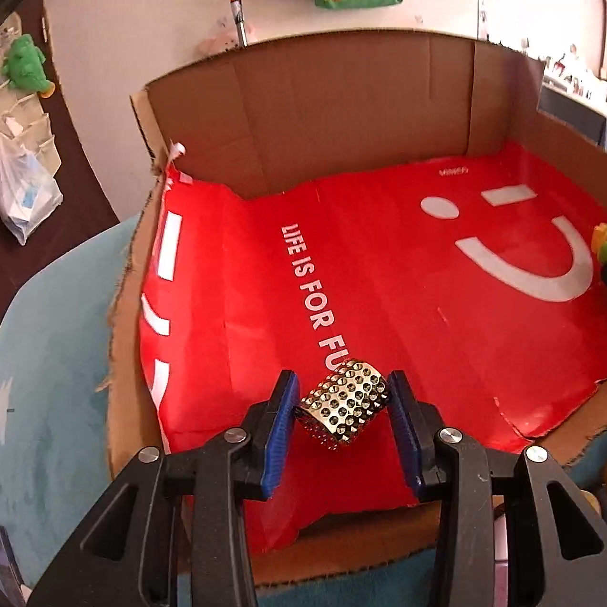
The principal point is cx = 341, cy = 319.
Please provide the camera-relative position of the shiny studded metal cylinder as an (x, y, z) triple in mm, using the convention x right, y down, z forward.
(1, 36, 99)
